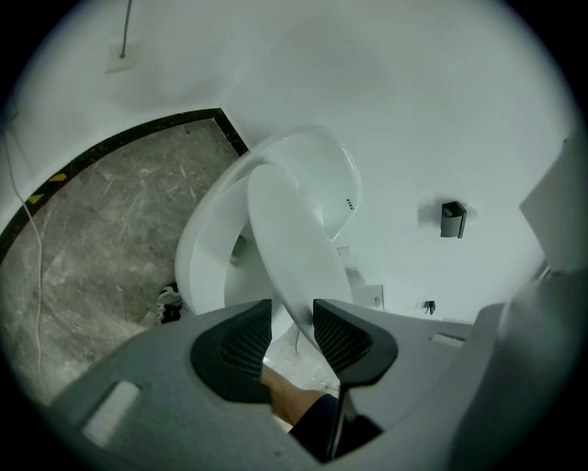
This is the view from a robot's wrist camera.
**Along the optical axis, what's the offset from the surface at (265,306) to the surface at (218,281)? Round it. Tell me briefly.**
Roughly 5 inches.

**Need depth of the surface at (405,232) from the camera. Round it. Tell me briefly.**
Estimated at 28 inches.

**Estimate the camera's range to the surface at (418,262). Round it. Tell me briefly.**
Maybe 31 inches.

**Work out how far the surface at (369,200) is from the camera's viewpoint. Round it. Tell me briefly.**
About 28 inches from the camera.

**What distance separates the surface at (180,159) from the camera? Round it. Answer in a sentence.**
It's 21 inches away.

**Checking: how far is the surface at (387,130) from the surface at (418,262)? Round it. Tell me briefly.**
About 36 inches.

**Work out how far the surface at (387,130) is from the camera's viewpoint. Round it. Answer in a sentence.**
It's roughly 18 inches from the lens.

